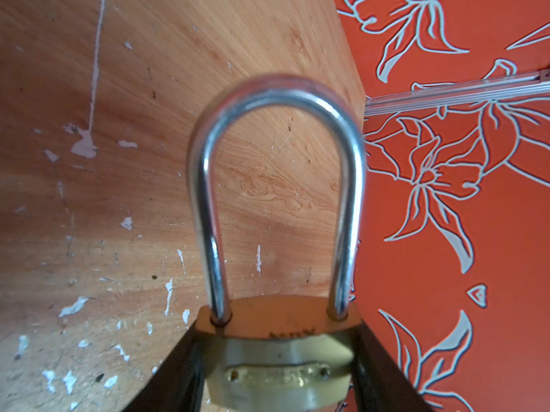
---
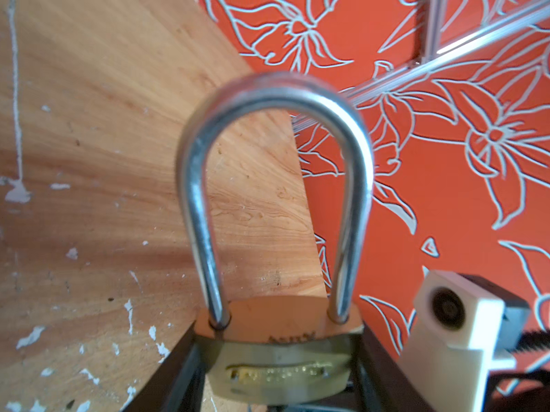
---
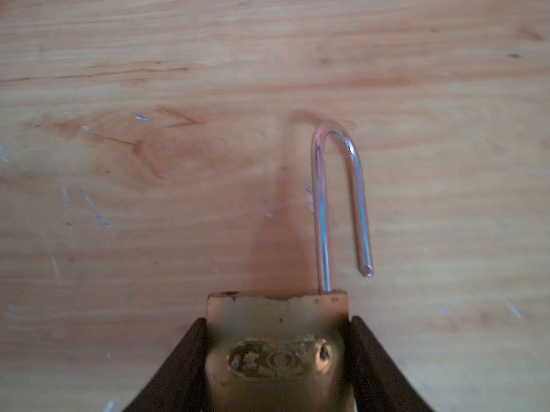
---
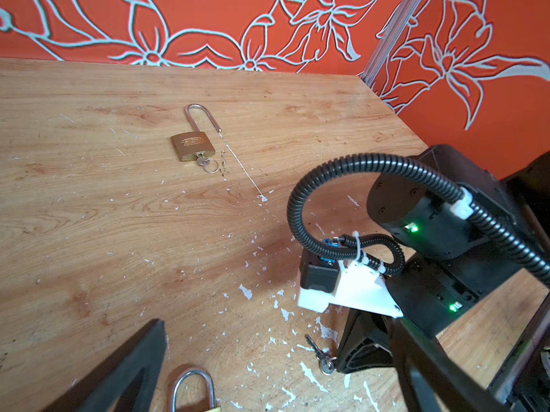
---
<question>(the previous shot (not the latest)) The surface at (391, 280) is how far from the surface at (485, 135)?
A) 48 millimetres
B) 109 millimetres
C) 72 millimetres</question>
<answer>B)</answer>
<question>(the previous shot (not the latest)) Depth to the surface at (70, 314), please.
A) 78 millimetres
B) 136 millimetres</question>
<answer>B)</answer>
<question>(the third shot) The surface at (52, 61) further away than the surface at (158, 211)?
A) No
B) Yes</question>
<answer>B)</answer>
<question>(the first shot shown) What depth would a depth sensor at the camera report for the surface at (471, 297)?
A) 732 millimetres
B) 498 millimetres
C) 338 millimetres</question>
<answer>B)</answer>
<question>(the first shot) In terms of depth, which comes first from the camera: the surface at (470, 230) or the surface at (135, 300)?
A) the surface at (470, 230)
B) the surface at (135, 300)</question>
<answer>B)</answer>
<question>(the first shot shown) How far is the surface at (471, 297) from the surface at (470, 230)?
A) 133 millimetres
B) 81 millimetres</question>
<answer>A)</answer>
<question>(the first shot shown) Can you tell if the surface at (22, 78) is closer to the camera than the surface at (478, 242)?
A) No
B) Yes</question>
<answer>B)</answer>
